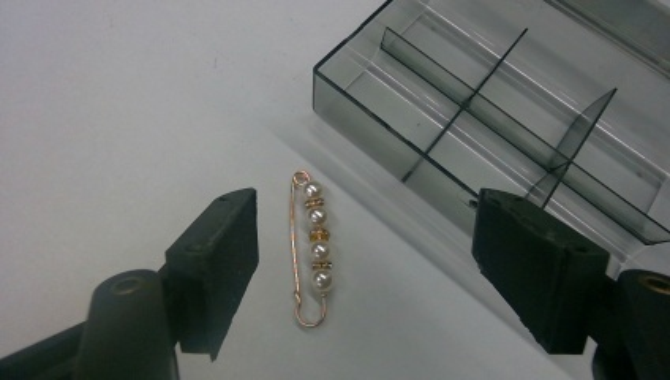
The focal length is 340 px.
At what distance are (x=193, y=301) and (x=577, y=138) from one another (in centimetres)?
20.8

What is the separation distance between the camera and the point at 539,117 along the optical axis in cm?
20.7

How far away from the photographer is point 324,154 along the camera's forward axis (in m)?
0.187

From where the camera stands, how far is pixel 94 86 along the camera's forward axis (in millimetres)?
186

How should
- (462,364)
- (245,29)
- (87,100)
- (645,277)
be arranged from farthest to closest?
(245,29), (87,100), (462,364), (645,277)

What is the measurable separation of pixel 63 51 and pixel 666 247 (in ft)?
1.094

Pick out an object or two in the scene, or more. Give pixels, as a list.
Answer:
- clear compartment box (504, 111)

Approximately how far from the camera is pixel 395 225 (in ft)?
0.583

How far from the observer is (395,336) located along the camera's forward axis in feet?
0.527

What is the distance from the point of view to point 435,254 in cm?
17.5

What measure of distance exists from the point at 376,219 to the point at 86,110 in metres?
0.164

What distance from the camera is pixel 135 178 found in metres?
0.172

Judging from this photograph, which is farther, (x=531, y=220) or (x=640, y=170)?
(x=640, y=170)

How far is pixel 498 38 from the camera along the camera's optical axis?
0.214m

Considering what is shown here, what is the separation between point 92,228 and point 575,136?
0.256 metres

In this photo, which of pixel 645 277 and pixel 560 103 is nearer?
pixel 645 277

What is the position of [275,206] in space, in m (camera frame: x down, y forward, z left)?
(0.009, 0.174, 0.030)

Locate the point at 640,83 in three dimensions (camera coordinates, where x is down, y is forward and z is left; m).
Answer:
(-0.056, 0.180, -0.161)
